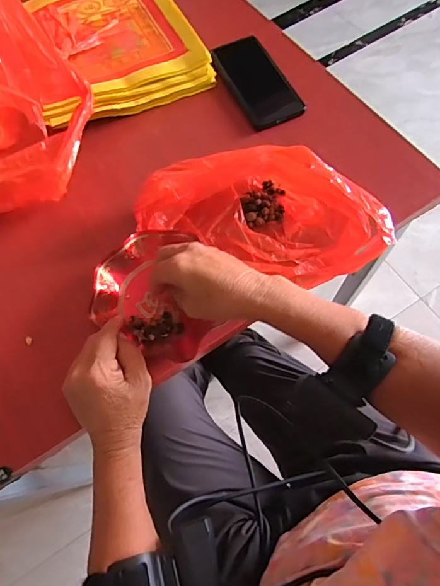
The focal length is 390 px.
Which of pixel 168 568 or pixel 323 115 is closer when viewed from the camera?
pixel 168 568

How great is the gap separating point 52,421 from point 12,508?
25.60 inches

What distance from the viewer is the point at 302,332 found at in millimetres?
317

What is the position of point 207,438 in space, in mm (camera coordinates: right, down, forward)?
(-17, 186, 495)

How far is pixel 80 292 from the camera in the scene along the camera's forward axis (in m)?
0.44

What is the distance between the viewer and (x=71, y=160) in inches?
17.34

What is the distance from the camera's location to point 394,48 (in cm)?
134.1

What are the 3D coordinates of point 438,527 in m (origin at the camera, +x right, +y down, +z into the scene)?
(0.149, 0.160, 0.264)

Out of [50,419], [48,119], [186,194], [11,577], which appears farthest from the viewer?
[11,577]

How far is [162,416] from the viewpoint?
1.670ft

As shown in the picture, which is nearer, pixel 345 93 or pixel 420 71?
pixel 345 93

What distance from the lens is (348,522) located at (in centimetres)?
35.0

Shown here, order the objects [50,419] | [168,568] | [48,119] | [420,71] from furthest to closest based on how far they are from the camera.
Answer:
[420,71] > [48,119] > [50,419] > [168,568]

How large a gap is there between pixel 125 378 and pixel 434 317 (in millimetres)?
879

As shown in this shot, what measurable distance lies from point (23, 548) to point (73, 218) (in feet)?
2.53

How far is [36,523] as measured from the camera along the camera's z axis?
0.85 meters

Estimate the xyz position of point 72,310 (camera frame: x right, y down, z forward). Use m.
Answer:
(-0.165, 0.019, 0.431)

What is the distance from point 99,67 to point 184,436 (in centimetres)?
50.2

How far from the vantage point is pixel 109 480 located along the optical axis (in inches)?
13.01

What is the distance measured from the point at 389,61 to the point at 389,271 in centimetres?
78.2

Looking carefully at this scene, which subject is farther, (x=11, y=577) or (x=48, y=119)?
(x=11, y=577)

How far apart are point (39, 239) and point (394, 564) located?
464 mm

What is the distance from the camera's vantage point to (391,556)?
0.921ft
